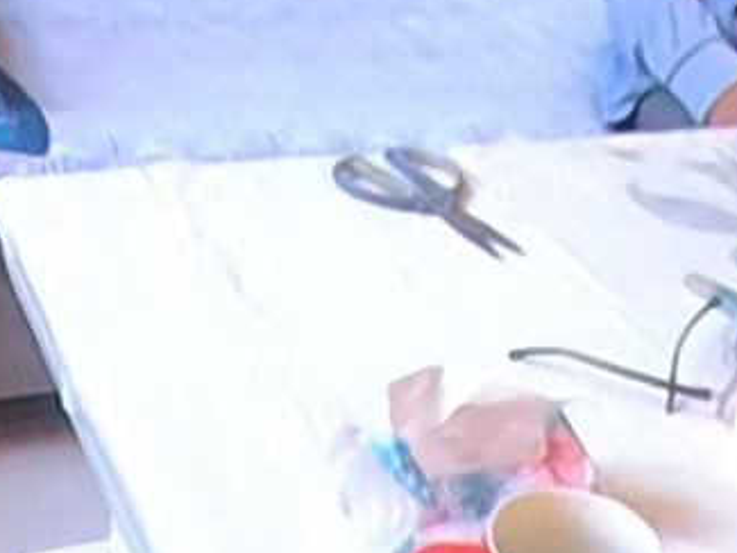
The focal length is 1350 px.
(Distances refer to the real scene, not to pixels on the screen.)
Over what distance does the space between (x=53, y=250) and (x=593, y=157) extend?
0.482 meters

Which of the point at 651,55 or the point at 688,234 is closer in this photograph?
the point at 688,234

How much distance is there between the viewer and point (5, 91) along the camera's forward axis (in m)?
1.418

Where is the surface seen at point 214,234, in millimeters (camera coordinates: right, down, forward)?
(-124, -34, 1088)

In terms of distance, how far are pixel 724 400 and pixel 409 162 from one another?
0.385 metres

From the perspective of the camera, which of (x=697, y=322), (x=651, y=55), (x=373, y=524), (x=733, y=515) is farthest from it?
(x=651, y=55)

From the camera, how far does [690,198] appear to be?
3.841 ft

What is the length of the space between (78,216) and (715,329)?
1.603ft

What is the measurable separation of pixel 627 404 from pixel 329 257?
289mm

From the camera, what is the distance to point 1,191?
105.9 centimetres

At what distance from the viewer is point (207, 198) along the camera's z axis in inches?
43.10

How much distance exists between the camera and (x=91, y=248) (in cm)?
105.2

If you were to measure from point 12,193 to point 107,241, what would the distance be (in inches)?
3.27

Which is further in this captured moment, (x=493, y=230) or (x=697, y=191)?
(x=697, y=191)

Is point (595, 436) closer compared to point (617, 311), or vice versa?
point (595, 436)

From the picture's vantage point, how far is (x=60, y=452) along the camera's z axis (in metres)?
1.527

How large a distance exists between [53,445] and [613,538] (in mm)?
1031

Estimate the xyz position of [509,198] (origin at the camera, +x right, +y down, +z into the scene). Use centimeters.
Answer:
(11.8, -6.5, 113.4)

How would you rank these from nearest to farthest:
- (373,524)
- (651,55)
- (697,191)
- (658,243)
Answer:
(373,524), (658,243), (697,191), (651,55)

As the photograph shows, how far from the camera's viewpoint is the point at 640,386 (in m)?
0.885

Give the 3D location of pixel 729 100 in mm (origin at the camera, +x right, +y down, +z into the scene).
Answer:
(392, -191, 1478)

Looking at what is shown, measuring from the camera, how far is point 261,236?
3.578 ft

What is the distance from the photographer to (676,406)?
869 mm
